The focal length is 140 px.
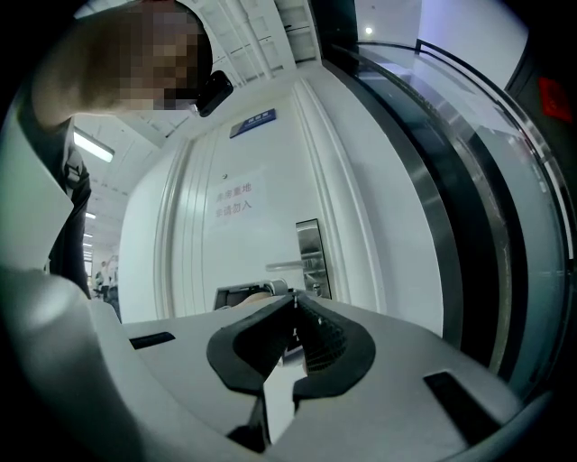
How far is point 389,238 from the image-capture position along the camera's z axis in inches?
12.13

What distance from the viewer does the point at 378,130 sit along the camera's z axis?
389 mm

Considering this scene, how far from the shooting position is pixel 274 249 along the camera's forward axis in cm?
42.9

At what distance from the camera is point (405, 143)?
29.5 cm

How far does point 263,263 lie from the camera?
16.85 inches

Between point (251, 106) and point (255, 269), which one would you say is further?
point (251, 106)

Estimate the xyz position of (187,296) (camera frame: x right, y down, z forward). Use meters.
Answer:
(-0.466, 0.310, 0.497)

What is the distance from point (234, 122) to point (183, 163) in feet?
1.479

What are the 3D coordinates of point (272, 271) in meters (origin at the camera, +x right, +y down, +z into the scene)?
(-0.055, 0.134, 0.413)

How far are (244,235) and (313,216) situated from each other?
25.0 centimetres

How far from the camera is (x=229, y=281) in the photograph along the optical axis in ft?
1.470

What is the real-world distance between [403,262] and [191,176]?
105.4 cm

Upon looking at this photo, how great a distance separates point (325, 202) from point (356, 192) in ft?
0.306

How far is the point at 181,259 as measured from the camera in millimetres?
555

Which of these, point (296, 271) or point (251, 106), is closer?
point (296, 271)

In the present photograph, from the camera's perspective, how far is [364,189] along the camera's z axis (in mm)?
354

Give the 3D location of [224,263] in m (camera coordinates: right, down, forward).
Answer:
(-0.248, 0.133, 0.473)

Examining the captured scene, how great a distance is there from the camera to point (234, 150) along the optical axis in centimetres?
62.0

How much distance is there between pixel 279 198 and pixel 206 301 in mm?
501

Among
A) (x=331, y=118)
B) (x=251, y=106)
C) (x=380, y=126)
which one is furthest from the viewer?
(x=251, y=106)

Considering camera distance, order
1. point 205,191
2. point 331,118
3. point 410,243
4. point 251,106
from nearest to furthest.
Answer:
point 410,243, point 331,118, point 205,191, point 251,106

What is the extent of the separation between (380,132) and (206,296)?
925 mm
